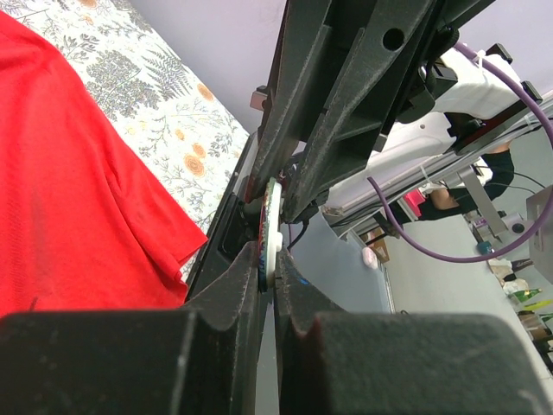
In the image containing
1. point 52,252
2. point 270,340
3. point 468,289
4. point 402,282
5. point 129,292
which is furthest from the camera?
point 402,282

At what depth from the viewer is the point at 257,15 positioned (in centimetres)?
62.7

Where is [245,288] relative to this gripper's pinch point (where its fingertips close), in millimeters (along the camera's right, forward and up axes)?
(-5, -55, -4)

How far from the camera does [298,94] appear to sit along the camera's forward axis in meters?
0.139

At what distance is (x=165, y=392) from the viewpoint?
0.109 ft

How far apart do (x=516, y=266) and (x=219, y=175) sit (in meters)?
2.493

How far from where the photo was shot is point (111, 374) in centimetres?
3.0

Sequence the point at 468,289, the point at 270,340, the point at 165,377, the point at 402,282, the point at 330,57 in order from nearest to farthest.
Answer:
the point at 165,377
the point at 330,57
the point at 270,340
the point at 468,289
the point at 402,282

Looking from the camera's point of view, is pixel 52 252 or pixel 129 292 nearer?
pixel 52 252

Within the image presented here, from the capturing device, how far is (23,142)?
30.9cm

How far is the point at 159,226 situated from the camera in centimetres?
39.2

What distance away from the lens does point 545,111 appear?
2.017ft

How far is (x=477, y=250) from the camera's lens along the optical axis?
7.867 ft

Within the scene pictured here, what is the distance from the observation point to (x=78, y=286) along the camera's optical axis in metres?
0.289

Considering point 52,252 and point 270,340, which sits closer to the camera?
point 52,252

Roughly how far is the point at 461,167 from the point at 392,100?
64.0 centimetres

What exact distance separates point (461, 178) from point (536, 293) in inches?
76.10

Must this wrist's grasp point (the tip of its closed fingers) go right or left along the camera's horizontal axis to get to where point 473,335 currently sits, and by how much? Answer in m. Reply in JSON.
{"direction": "right", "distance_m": 0.021}

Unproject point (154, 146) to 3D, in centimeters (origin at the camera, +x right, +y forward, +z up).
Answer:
(-15.8, 46.2, 8.7)

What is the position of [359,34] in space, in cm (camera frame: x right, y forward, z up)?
(3.8, 14.2, 7.5)

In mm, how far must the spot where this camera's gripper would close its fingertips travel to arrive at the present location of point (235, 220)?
367

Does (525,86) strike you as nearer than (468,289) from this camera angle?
Yes

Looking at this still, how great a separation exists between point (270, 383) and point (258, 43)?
59.0 cm

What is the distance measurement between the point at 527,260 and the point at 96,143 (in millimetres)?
2729

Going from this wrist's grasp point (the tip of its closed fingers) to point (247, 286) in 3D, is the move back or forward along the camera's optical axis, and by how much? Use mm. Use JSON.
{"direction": "back", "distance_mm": 53}

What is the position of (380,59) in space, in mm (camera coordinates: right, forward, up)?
(44, 133, 60)

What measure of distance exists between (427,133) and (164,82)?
41.9cm
